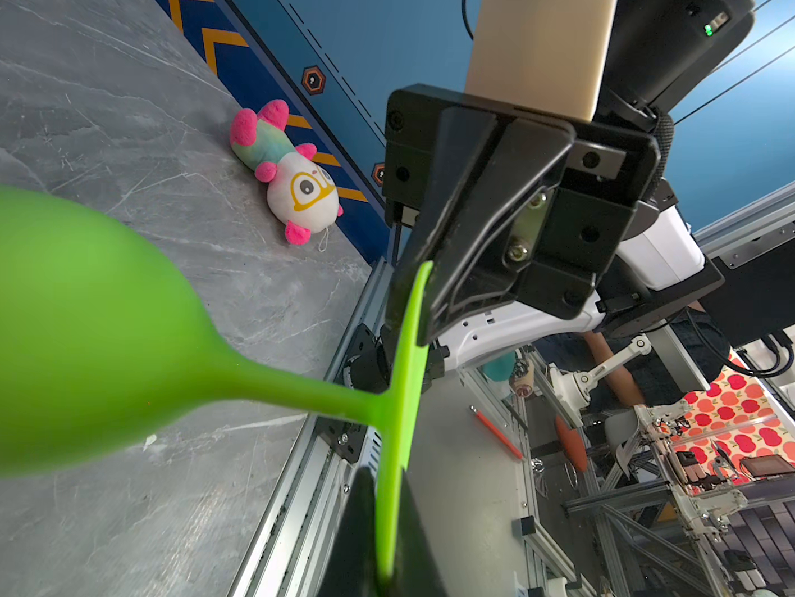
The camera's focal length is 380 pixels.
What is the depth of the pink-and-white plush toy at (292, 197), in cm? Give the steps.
True span ≈ 9.9 cm
Opposite edges: (271, 209), (330, 177)
Span in the image = sqrt((330 - 271)^2 + (209 - 177)^2) = 67 px
Depth = focal length * true span / span in the image = 380 * 9.9 / 67 = 56.1 cm
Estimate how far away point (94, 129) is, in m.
0.40
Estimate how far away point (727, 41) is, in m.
0.17
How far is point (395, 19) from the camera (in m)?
0.61
